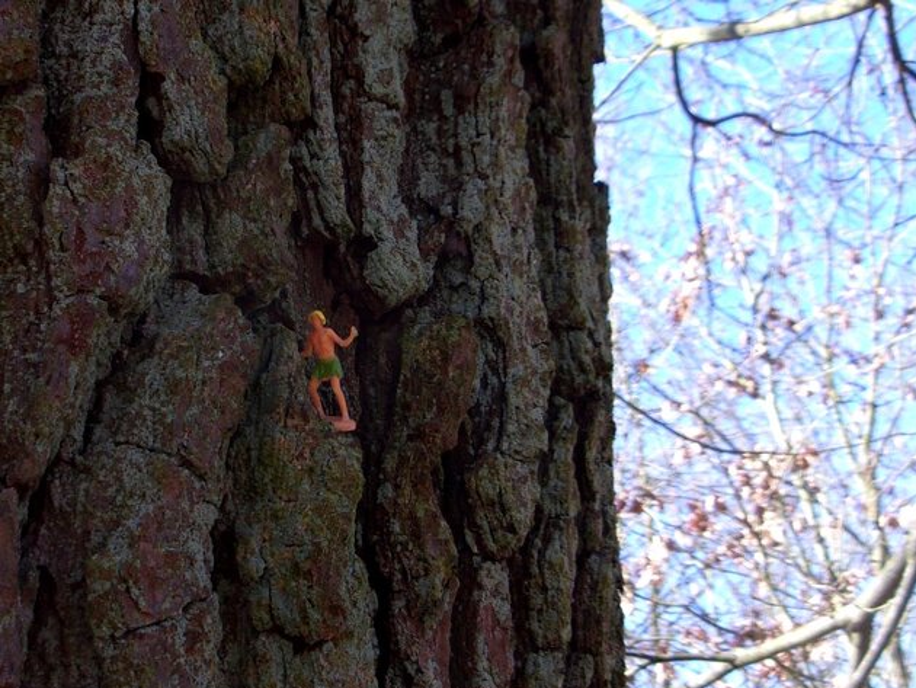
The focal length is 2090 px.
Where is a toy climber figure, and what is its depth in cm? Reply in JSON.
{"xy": [327, 367], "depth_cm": 83.9}
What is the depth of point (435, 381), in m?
0.87
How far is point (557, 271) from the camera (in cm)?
97.5
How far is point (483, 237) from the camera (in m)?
0.92
